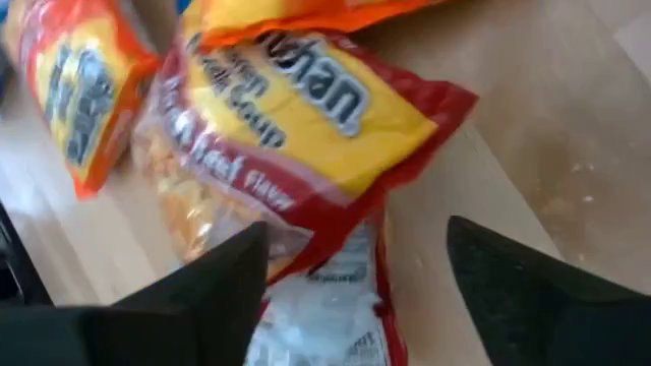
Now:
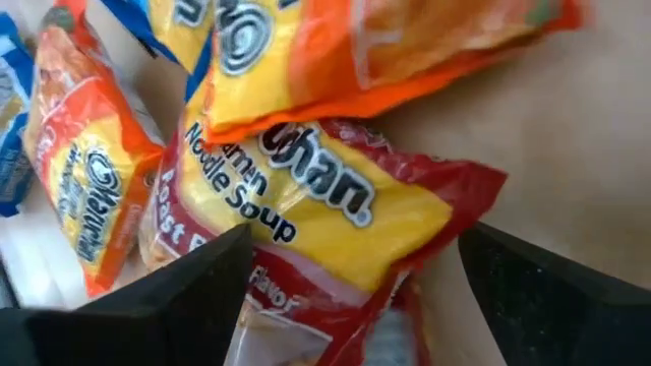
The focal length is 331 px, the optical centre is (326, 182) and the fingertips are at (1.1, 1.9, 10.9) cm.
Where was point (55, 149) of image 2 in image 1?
[42, 48]
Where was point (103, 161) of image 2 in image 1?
[96, 63]
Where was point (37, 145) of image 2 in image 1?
[20, 43]
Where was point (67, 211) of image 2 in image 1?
[56, 114]
